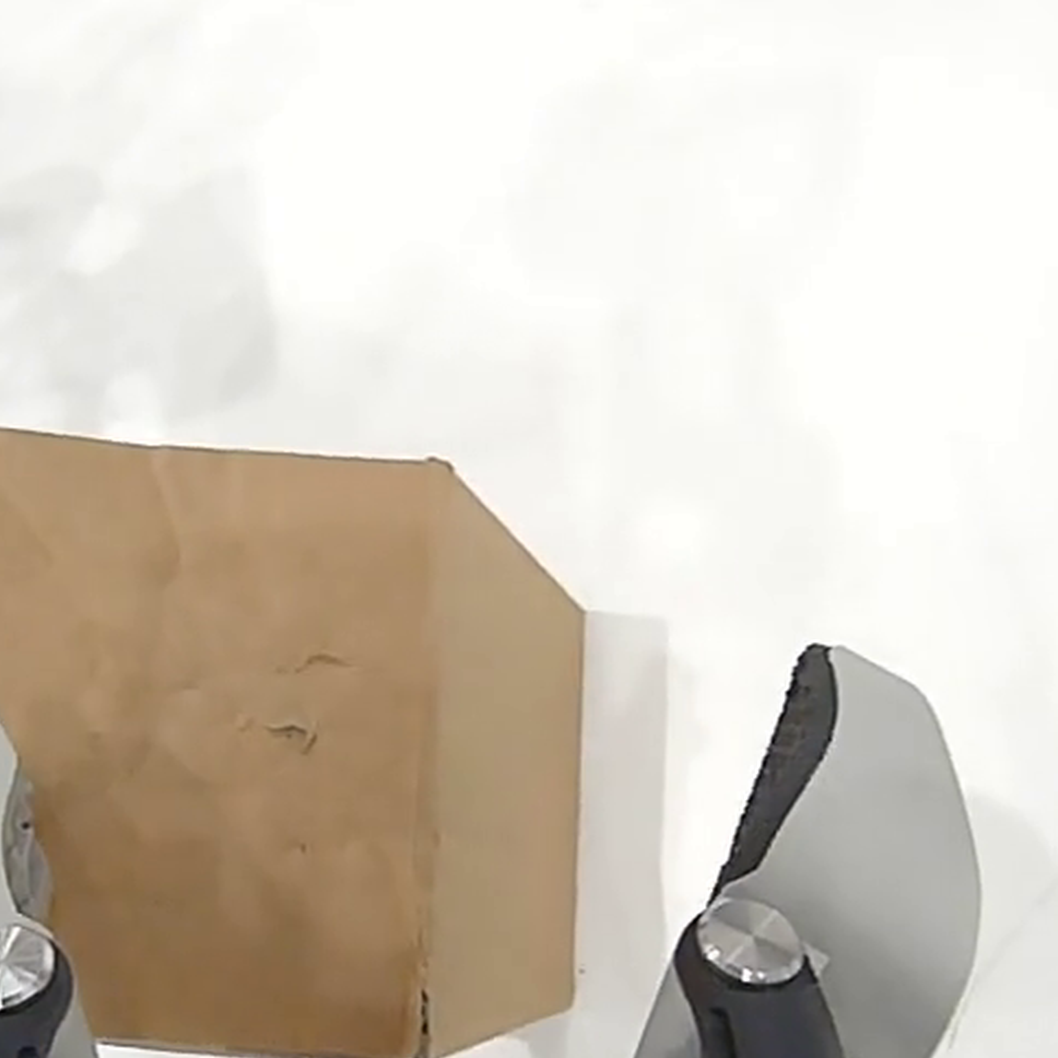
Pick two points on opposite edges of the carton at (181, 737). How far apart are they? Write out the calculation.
Actual span ≈ 7.6 cm
Edges: (154, 1048), (208, 449)
Span in the image = sqrt((208 - 154)^2 + (1048 - 449)^2) = 601 px
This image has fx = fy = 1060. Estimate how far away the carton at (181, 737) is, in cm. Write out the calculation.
Depth = focal length * actual span / span in the image = 1060 * 7.6 / 601 = 13.4 cm
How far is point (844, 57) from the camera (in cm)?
21.7
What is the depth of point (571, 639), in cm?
20.7
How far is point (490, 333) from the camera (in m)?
0.24
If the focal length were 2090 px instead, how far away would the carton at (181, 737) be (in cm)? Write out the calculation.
Depth = focal length * actual span / span in the image = 2090 * 7.6 / 601 = 26.4 cm
